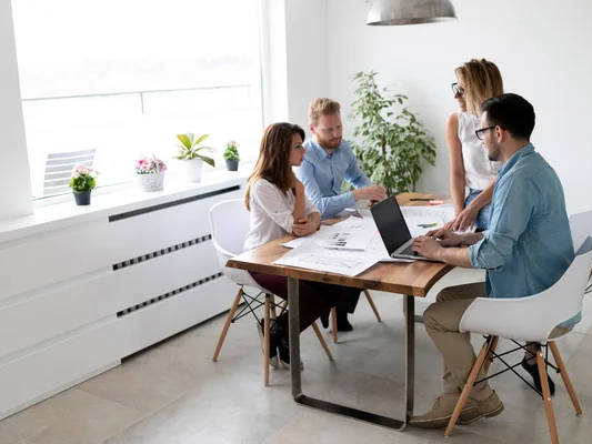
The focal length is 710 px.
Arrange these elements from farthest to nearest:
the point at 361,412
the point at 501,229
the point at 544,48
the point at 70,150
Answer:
the point at 544,48
the point at 70,150
the point at 361,412
the point at 501,229

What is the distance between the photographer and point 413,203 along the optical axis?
419 cm

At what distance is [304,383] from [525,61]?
9.81ft

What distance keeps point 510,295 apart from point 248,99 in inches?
123

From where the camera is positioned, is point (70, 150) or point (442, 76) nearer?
point (70, 150)

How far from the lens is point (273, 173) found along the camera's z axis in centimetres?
371

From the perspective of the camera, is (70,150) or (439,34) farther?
(439,34)

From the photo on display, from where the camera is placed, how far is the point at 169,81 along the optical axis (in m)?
4.80

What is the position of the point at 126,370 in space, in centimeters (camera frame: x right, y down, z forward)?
(-95, 83, 396)

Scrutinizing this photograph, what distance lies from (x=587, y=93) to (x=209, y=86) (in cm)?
269

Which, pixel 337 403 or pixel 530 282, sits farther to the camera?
pixel 337 403

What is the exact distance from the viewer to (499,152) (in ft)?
9.75

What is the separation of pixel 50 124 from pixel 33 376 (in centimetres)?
140

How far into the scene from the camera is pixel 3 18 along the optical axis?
3441 millimetres

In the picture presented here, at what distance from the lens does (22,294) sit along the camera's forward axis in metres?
3.49

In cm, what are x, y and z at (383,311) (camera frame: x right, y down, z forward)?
(58, 60, 473)

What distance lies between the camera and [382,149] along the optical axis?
570 centimetres

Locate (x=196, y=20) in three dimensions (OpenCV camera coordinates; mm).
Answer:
(-702, -1416, 4986)

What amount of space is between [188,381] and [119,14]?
2274 millimetres

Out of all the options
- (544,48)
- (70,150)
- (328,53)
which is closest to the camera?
(70,150)

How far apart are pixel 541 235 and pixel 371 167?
9.46 ft

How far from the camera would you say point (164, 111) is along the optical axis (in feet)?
15.6

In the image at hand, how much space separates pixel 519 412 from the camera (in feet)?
11.0
